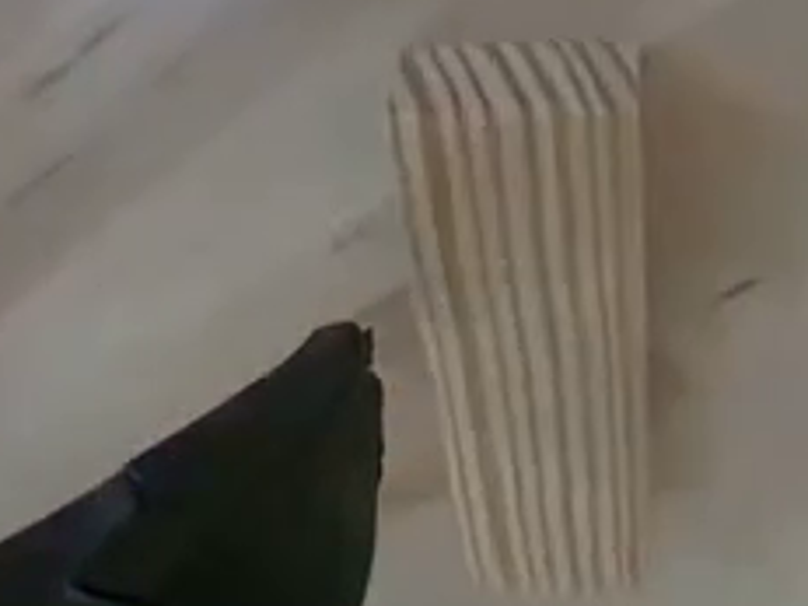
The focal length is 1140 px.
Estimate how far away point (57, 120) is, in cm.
12.7
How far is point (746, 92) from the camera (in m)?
0.119
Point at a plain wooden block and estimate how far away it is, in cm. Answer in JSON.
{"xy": [515, 110], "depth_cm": 10.5}
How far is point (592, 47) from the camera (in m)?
0.112
